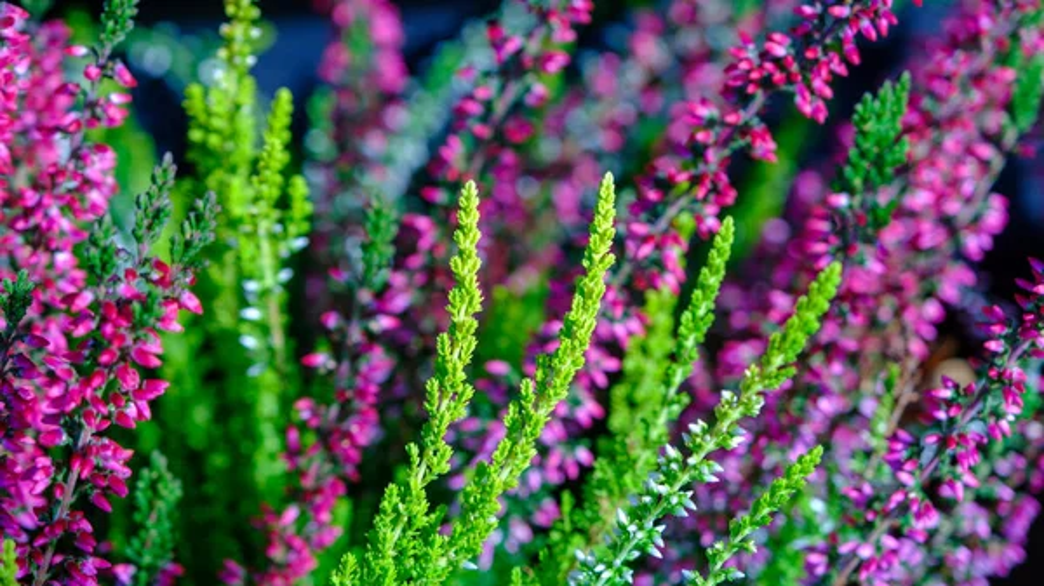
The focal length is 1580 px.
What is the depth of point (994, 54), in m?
0.419
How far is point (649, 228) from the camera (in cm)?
37.4
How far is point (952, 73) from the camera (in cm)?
40.8
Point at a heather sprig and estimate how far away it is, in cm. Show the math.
Position in the image: (536, 393)
Endpoints: (446, 574), (609, 174)
Size in pixels = sqrt((609 - 446)^2 + (574 - 174)^2) = 432 px
True size: about 8.5 cm
Distance from the camera = focal length * true size / size in pixels = 1580 * 8.5 / 432 = 31.1 cm
